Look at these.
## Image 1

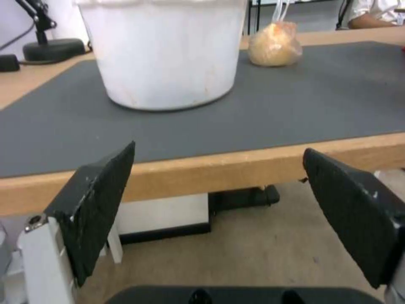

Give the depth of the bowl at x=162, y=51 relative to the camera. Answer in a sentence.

The depth is 22.7cm.

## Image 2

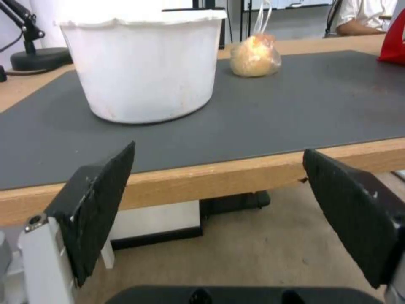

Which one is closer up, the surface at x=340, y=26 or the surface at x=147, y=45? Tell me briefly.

Going with the surface at x=147, y=45.

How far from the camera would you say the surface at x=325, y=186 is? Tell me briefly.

About 10.1cm from the camera.

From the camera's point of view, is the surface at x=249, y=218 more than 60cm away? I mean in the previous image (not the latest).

yes

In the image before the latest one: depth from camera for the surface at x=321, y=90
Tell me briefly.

Somewhere near 31.4cm.

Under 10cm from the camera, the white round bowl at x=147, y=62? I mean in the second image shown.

no

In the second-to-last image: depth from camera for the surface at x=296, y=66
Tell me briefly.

Roughly 41.0cm from the viewpoint.

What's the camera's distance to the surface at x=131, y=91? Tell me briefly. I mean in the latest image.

Somewhere near 25.2cm.

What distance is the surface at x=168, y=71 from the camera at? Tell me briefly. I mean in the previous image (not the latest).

Depth: 24.0cm.

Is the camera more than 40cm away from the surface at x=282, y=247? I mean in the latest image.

yes

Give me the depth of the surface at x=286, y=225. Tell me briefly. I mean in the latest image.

119.7cm from the camera.

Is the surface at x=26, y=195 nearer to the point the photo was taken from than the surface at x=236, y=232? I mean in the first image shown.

yes

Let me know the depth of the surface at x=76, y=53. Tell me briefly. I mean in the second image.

Close to 24.4cm.

